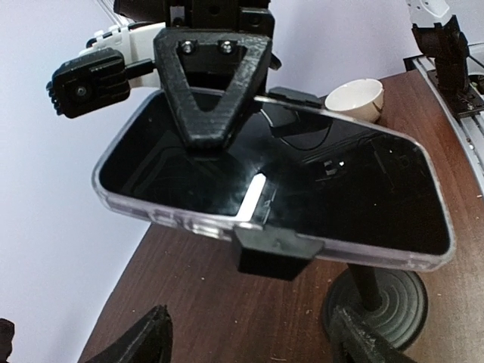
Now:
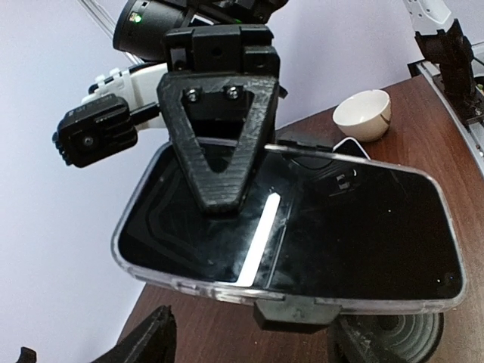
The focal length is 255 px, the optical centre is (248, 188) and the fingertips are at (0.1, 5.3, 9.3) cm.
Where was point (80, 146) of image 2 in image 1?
[73, 96]
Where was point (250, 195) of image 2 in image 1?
[236, 138]
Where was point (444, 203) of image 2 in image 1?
[431, 168]
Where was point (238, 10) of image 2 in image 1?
out of view
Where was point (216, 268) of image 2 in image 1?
[196, 198]
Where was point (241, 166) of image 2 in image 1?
[229, 107]
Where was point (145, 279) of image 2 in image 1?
[121, 207]
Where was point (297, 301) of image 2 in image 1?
[277, 233]
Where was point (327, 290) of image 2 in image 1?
[309, 229]
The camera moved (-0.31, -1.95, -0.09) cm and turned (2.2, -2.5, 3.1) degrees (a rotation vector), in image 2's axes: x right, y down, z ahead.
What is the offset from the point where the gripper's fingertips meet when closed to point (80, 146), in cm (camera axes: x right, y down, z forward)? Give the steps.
Match in image 1: (73, 96)
Lens distortion: too large to triangulate
Depth by eye ≈ 13.6 cm
Right of the camera ≈ -10.7 cm
Down from the camera ≈ -2.7 cm
Offset = (right, down, depth) − fingertips = (-10.7, -2.7, 13.6) − (0.1, 5.3, 9.3) = (-10.8, -8.0, 4.3) cm
If I closed now, would that point be between the fingertips? no
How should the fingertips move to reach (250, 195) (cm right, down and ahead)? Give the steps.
Match in image 1: (236, 138)
Lens distortion: small
Corrected for the turn = (236, 138) rotated by (-2.2, 2.5, -3.1) degrees = (245, 149)
Parallax in y = 149 − 195 = -46 px
Pixels from centre = 149 − 188 = -39 px
Depth = (focal length × move down − pixels from centre × move ahead) ÷ parallax = (255 × (-1.95) − (-39) × (-0.09)) ÷ (-46) = (-497.25 − 3.51) ÷ (-46) = -500.76 ÷ (-46) = 10.9 cm
Right of the camera = (x − centre x) × depth ÷ focal length = (250 − 248) × 10.9 ÷ 255 = 0.1 cm
Down from the camera = (y − centre y) × depth ÷ focal length = (195 − 188) × 10.9 ÷ 255 = 0.3 cm
Offset = (right, down, depth) − fingertips = (0.1, 0.3, 10.9) − (0.1, 5.3, 9.3) = (0.0, -5.0, 1.6) cm
If I closed now, would that point be between the fingertips? no
